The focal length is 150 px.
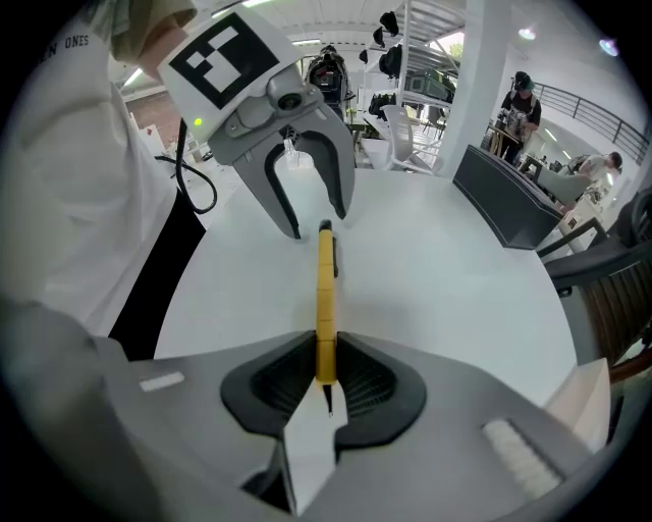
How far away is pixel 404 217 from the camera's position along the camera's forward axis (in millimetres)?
200

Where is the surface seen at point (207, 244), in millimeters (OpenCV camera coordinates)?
(-168, -18, 176)

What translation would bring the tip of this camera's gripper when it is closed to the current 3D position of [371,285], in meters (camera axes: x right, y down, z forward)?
(0.046, -0.025, 0.036)

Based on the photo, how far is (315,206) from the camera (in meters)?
0.216

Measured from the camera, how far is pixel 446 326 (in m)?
0.115

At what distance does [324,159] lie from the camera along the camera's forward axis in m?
0.142

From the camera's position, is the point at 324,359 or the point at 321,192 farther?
the point at 321,192

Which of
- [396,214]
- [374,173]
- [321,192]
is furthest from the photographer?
[374,173]

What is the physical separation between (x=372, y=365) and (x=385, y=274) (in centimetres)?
9.9

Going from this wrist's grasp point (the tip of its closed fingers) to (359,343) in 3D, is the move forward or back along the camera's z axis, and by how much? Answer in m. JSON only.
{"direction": "back", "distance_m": 0.019}

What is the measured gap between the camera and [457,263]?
154 millimetres

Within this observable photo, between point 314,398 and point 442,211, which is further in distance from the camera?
point 442,211

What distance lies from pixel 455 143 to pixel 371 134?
1.899 meters

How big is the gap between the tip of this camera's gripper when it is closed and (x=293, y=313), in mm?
33

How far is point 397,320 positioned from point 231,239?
213 mm

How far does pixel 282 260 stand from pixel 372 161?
1.906 metres

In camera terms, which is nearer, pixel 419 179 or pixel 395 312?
pixel 395 312

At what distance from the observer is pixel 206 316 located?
0.401 ft

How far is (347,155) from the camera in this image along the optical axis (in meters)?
0.131

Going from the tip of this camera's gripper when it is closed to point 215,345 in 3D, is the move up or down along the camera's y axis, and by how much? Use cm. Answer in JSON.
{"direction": "down", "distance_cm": 2.7}

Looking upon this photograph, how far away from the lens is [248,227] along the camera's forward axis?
0.629 feet

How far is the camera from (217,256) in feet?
0.540

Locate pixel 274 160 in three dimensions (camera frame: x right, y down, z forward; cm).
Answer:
(-5.0, -8.7, 12.0)

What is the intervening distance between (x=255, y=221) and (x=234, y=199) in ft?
0.293

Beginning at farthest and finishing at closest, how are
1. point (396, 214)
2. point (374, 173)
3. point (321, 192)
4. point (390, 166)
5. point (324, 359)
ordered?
1. point (390, 166)
2. point (374, 173)
3. point (321, 192)
4. point (396, 214)
5. point (324, 359)

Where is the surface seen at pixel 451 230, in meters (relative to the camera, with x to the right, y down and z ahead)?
(0.175, -0.038, 0.186)

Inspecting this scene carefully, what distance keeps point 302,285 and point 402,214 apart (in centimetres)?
17.0
